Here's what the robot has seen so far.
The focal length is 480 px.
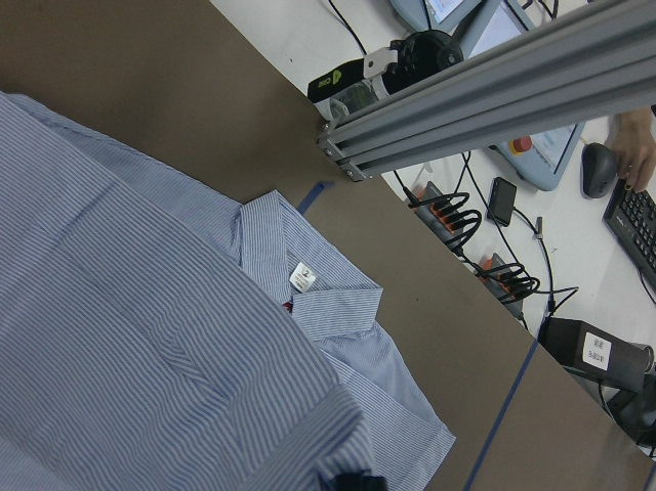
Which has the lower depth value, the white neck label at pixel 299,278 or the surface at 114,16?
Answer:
surface at 114,16
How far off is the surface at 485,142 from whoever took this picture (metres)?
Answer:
0.36
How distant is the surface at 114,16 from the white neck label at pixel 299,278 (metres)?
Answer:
0.29
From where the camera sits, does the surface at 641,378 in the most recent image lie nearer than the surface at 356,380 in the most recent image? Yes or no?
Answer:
No
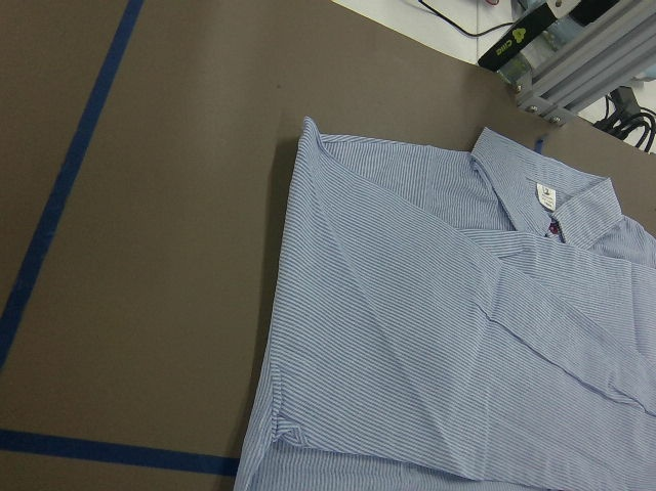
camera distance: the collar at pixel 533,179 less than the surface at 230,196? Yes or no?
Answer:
No
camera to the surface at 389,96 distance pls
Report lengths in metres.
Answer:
0.44
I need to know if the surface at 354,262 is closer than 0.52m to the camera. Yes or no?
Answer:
Yes
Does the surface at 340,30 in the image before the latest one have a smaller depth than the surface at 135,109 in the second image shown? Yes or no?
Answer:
No
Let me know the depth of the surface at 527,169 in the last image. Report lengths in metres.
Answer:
0.48
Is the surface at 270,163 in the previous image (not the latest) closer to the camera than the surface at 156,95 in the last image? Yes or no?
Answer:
No
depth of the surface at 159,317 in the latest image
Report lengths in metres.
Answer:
0.30
